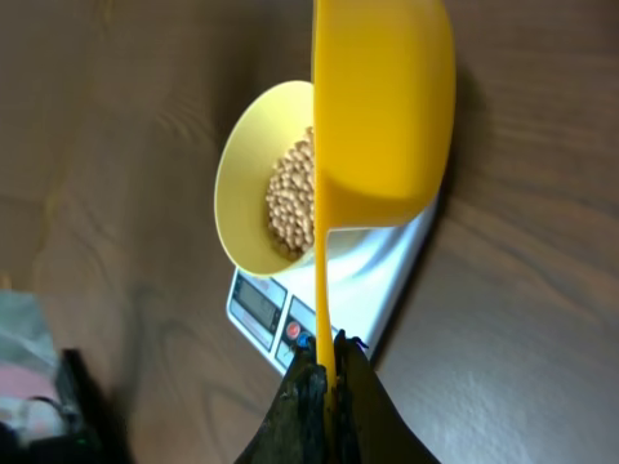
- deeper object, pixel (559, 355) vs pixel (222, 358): Pixel (222, 358)
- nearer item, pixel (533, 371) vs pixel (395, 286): Pixel (533, 371)
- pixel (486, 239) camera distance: 241 mm
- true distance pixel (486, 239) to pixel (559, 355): 71 mm
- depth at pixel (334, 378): 79 mm
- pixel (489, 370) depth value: 229 mm
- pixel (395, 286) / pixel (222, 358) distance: 214 mm
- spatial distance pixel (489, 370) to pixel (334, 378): 184 mm
